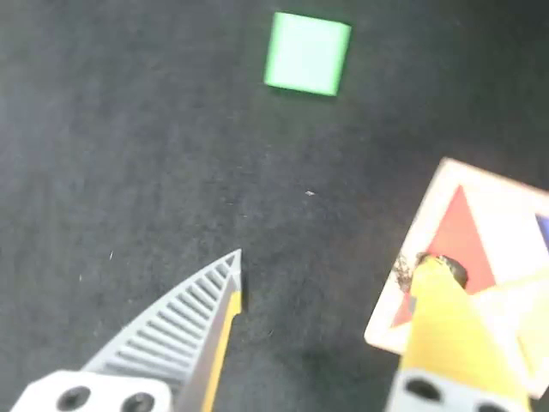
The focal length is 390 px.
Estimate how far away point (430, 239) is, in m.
0.224
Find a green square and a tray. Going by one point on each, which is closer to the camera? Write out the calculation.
Green square: pixel (308, 53), depth ≈ 19.4 cm
Tray: pixel (403, 293), depth ≈ 23.3 cm
Compare the depths: 19.4 < 23.3
Answer: green square
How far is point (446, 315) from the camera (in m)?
0.094
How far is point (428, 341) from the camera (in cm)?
8.7
